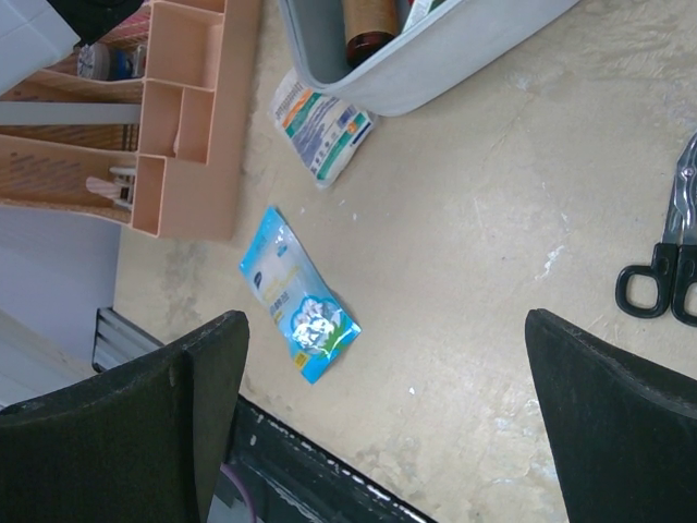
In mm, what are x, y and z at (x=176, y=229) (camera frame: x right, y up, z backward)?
(-182, 34, -522)

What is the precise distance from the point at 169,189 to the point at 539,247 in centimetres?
37.4

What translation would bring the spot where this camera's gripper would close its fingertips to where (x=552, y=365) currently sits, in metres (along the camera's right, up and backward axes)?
(0.042, -0.010, 0.029)

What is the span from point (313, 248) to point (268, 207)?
81mm

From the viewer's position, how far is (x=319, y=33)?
0.39 metres

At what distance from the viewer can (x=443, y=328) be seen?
1.246ft

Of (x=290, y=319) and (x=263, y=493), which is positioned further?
(x=263, y=493)

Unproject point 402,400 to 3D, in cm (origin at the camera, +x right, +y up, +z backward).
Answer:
(4.7, -12.1, -40.7)

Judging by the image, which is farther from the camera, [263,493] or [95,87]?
[95,87]

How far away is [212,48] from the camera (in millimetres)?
557

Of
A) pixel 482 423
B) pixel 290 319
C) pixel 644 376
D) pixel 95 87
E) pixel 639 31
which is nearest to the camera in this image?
pixel 644 376

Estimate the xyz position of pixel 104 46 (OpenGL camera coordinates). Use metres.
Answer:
(-0.326, 0.288, -0.664)

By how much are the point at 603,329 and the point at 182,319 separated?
0.53m

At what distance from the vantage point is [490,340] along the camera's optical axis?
13.83 inches

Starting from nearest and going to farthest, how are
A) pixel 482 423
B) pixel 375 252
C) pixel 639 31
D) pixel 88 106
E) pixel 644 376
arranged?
pixel 644 376
pixel 639 31
pixel 482 423
pixel 375 252
pixel 88 106

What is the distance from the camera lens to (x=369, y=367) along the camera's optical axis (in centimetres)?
43.1

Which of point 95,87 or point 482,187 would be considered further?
point 95,87

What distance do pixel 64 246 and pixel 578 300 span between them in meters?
0.74

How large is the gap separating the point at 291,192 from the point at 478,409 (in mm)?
286

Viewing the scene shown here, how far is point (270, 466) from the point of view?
1.701 feet

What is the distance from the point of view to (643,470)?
0.08m

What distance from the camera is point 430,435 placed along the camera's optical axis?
387 millimetres

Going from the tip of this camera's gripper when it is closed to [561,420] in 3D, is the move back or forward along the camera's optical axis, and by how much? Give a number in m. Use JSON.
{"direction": "back", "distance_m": 0.034}

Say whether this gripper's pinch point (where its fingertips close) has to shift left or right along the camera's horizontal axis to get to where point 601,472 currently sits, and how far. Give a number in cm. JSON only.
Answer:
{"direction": "right", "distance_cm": 4.0}

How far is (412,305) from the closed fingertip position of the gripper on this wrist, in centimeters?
25.6

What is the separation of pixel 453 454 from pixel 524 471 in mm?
59

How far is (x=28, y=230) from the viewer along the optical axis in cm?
72.2
